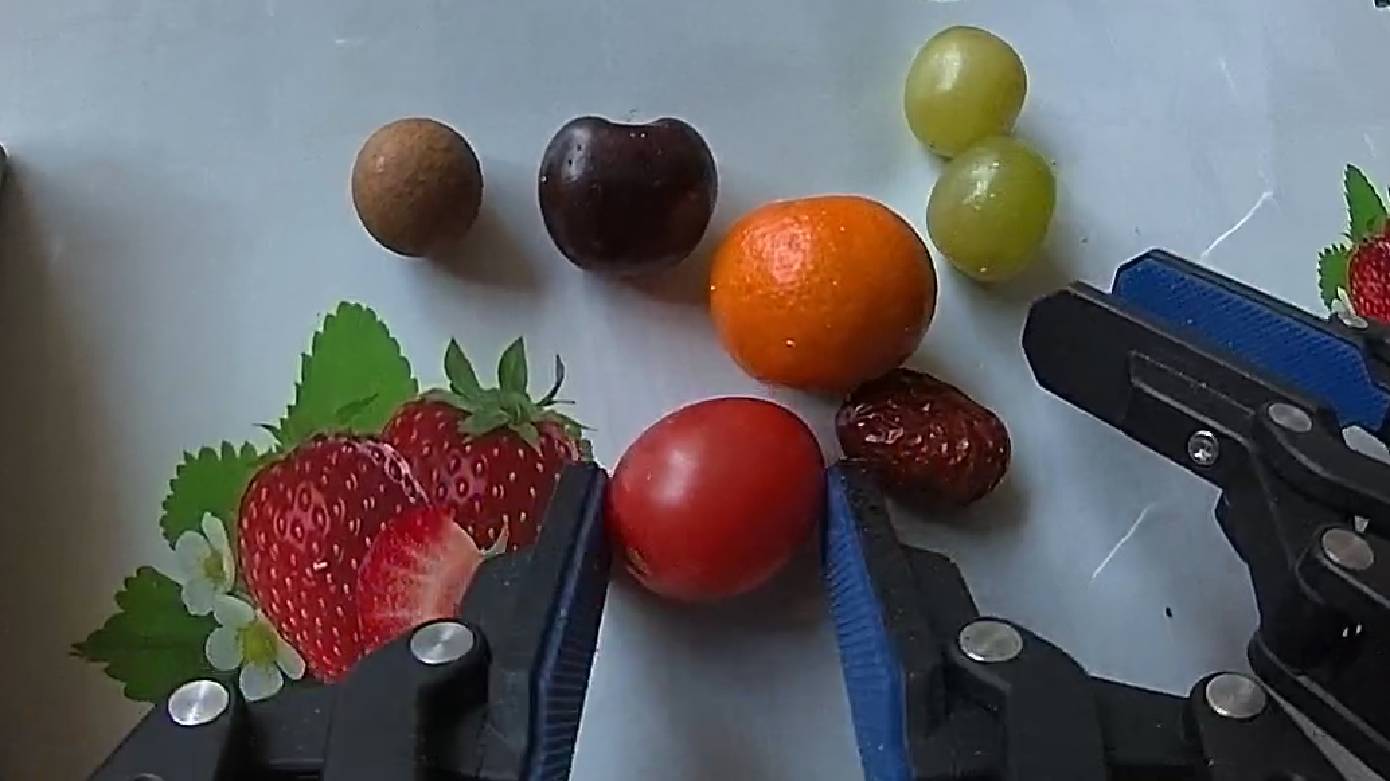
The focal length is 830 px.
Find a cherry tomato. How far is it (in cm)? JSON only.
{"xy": [713, 498], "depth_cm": 10.8}
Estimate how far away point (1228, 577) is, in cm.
14.2
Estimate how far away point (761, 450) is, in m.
0.112
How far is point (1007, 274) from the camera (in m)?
0.148
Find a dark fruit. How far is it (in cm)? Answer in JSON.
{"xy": [623, 195], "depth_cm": 12.7}
